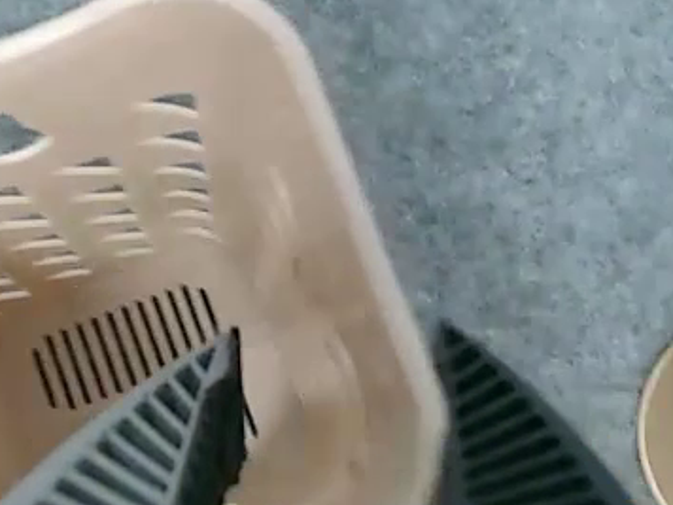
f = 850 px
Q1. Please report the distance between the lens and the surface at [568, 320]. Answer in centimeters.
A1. It's about 26.0 cm away.

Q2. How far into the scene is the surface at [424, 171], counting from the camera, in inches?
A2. It's roughly 10.4 in from the lens.

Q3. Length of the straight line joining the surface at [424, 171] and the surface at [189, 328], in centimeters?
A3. About 8.5 cm, straight-line.

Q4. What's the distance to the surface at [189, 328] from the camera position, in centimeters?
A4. About 24.5 cm.

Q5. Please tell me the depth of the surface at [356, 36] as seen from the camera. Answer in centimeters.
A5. I'd estimate 26.9 cm.

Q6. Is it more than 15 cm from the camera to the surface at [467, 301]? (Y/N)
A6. Y

